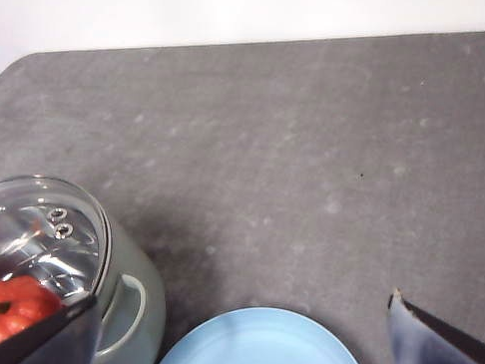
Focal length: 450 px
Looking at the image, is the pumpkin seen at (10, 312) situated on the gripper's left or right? left
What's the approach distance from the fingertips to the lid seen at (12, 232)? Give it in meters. 0.300 m
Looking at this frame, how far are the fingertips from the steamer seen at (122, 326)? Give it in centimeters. 24.1 cm
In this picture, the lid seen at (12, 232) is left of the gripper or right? left
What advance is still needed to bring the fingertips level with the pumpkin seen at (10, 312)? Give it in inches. 8.4 in
